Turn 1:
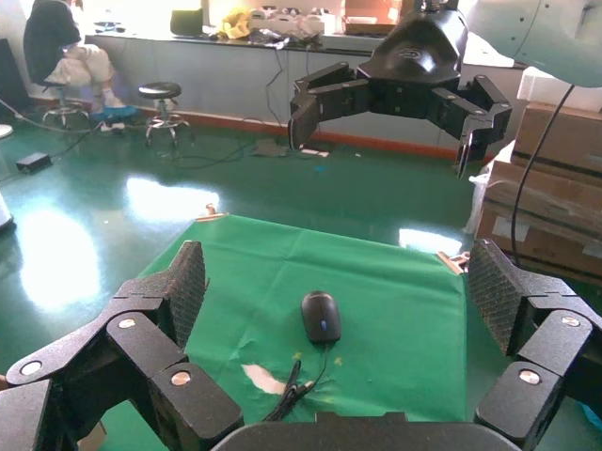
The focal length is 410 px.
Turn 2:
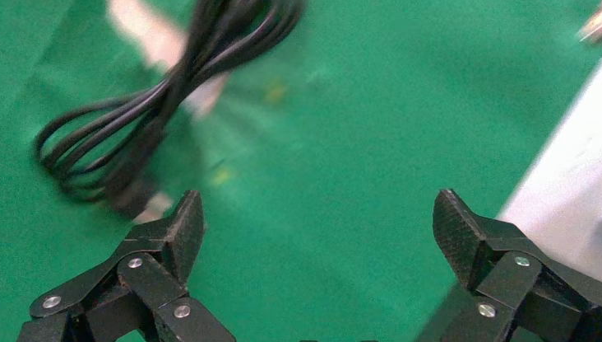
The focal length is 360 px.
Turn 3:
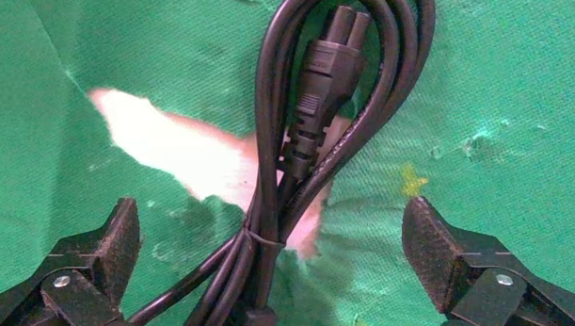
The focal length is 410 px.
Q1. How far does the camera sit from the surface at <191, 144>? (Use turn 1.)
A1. About 12.0 ft.

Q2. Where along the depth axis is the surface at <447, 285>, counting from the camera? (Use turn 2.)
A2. About 0.9 ft.

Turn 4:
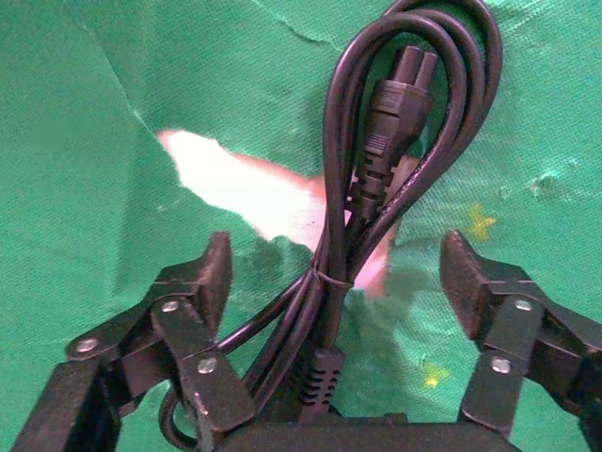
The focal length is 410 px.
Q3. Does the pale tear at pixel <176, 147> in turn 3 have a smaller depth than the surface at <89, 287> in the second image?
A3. Nope.

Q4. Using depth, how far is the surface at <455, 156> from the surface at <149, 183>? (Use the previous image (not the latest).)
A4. About 0.4 ft.

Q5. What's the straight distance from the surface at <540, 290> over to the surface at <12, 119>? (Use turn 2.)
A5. About 1.0 ft.

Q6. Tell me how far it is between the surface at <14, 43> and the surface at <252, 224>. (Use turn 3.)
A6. About 0.4 ft.

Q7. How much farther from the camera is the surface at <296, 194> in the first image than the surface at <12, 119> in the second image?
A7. 8.8 ft.

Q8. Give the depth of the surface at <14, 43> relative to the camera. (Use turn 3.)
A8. About 0.5 ft.

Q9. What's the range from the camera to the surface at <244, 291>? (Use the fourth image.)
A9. About 0.6 ft.

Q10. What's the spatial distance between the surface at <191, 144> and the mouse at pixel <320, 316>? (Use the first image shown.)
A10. About 10.7 ft.

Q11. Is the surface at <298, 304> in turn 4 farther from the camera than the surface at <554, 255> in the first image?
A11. Nope.

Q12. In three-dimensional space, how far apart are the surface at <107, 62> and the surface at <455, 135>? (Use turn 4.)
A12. About 0.4 ft.

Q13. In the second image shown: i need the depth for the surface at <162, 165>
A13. About 0.8 ft.

